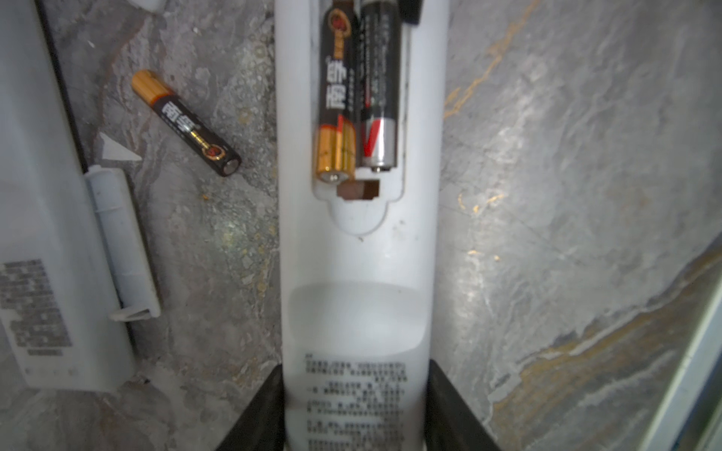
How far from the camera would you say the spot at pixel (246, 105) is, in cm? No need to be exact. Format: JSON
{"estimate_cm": 9}
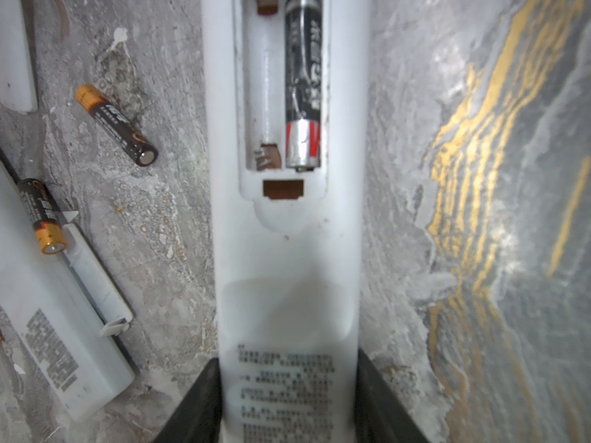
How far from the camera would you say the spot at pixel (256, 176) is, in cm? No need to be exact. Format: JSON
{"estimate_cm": 7}
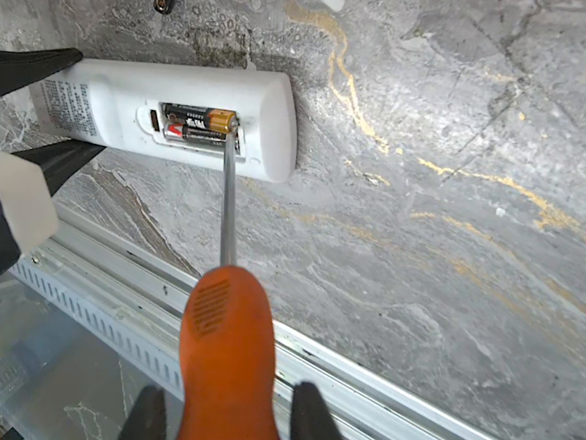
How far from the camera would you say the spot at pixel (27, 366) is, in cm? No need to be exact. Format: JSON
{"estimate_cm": 58}
